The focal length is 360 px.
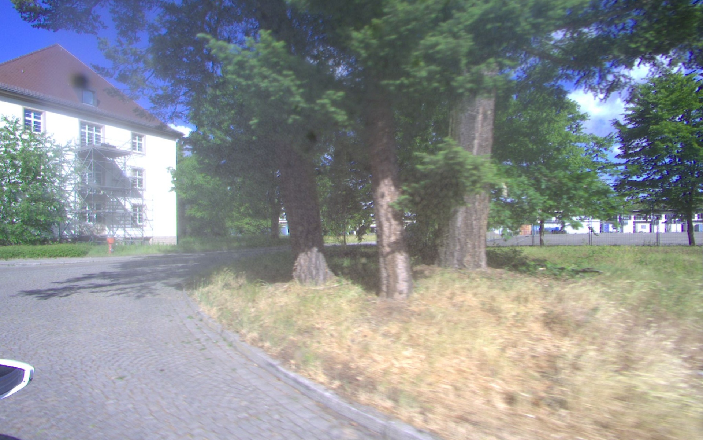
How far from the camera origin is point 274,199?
36.6m

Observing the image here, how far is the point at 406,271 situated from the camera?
5683mm

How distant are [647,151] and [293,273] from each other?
20.4 meters

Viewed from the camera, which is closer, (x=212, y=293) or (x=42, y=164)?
(x=212, y=293)

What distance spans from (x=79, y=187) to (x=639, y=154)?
137 feet

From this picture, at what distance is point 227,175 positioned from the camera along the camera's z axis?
802 cm

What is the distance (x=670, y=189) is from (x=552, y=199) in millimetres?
15238

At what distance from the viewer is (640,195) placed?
1905 centimetres

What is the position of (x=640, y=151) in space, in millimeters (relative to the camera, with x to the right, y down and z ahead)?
(16724, -4167, 20828)

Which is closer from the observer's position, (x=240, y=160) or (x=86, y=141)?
(x=240, y=160)

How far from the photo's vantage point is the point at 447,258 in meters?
7.49

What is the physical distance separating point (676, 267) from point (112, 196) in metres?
40.3

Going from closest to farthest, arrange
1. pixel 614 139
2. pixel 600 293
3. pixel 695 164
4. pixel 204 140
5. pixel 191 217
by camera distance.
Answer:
pixel 600 293
pixel 204 140
pixel 695 164
pixel 614 139
pixel 191 217

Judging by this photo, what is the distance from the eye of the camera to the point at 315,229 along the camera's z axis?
688cm

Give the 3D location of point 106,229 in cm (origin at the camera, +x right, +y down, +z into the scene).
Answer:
(-2307, 25, 3381)

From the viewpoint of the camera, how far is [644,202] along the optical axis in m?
22.1

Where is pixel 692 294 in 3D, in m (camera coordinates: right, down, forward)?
(5.23, 1.00, 5.51)

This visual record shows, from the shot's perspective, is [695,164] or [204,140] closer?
[204,140]

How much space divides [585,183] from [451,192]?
4.41 meters

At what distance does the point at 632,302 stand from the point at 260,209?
35.6 metres

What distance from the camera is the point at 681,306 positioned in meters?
4.75

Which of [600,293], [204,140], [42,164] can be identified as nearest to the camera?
[600,293]

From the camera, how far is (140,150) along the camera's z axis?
1451 inches
